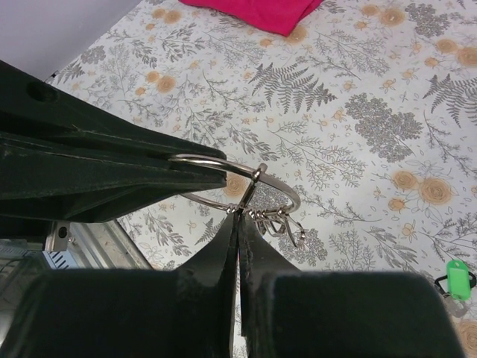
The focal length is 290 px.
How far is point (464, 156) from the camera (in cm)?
40.8
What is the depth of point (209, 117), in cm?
52.3
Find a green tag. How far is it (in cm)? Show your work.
Position in the image: (457, 271)
Edges: (456, 259), (460, 300)
Apparent span = sqrt((460 - 456)^2 + (300 - 259)^2) = 41 px
Actual span ≈ 4.8 cm
Depth = focal length * actual span / apparent span = 290 * 4.8 / 41 = 34.0 cm
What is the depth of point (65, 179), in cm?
10.6
